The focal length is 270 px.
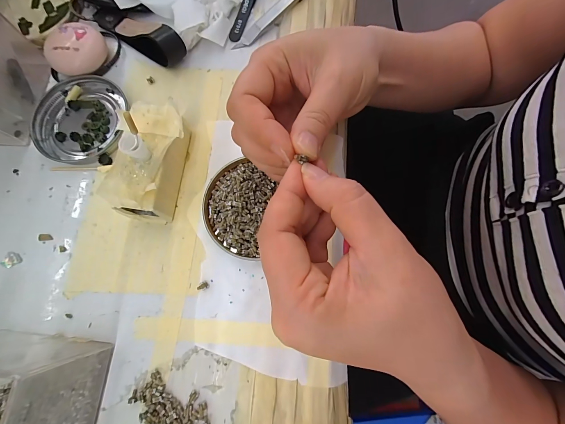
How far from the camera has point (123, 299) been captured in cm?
19.6

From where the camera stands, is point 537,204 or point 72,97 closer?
point 537,204

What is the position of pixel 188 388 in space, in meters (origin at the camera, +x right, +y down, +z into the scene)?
(-0.063, 0.118, 0.181)

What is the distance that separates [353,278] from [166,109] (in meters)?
0.17

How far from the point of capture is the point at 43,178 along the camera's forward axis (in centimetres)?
22.1

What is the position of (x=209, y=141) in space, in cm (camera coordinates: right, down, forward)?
(-6.1, -5.8, 22.3)

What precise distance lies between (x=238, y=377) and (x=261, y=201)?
12.1 centimetres

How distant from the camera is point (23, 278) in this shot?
20.4 cm

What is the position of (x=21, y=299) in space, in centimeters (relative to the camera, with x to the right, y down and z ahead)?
(-19.2, 6.5, 19.9)

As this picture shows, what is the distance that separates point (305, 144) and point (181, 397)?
0.18 meters

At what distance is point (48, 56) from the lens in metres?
0.23

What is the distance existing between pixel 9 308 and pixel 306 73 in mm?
265

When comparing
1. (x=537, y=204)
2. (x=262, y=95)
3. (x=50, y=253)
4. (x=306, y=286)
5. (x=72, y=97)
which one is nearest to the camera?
(x=306, y=286)

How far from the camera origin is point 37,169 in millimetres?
223

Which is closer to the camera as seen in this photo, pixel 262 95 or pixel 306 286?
pixel 306 286

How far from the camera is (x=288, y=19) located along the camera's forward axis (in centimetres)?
24.8

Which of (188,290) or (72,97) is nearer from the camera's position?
(188,290)

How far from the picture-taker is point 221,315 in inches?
7.51

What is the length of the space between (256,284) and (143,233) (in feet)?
0.31

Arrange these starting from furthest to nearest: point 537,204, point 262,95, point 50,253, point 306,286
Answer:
point 50,253
point 537,204
point 262,95
point 306,286

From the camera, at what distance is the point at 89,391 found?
172mm

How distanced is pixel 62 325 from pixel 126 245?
0.222 feet

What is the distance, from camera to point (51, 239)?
20.9 cm
